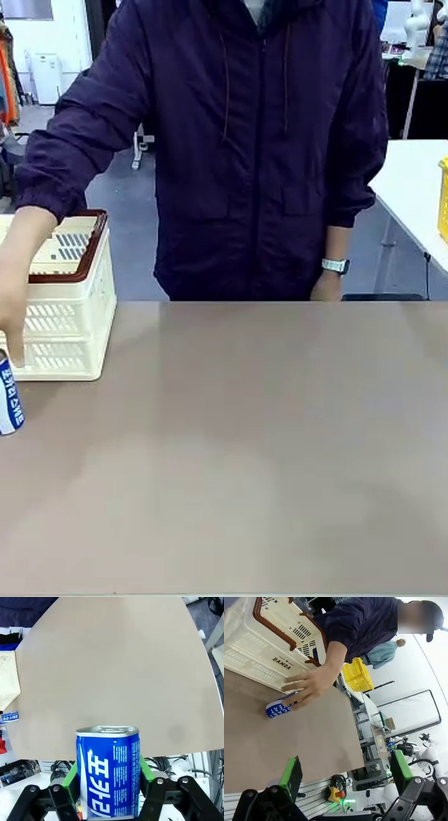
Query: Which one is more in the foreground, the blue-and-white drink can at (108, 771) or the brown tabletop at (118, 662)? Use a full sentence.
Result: Comparing the blue-and-white drink can at (108, 771) with the brown tabletop at (118, 662), the nearer to the camera is the blue-and-white drink can.
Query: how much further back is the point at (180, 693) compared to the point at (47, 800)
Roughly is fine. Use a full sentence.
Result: With the point at (47, 800) set to zero depth, the point at (180, 693) sits at 24 cm.
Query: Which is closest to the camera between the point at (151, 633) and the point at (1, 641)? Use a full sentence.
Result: For the point at (151, 633) versus the point at (1, 641), closer to the camera is the point at (151, 633).
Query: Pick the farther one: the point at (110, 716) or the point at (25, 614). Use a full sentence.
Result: Of the point at (110, 716) and the point at (25, 614), the one with the larger depth is the point at (25, 614).
